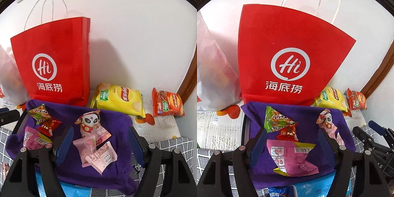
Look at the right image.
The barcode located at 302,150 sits 6.8 inches from the camera.
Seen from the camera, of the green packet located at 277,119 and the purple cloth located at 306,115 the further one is the purple cloth.
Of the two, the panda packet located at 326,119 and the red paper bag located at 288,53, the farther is the panda packet.
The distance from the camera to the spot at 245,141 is 7.1 inches.
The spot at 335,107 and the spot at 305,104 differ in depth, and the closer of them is the spot at 305,104.
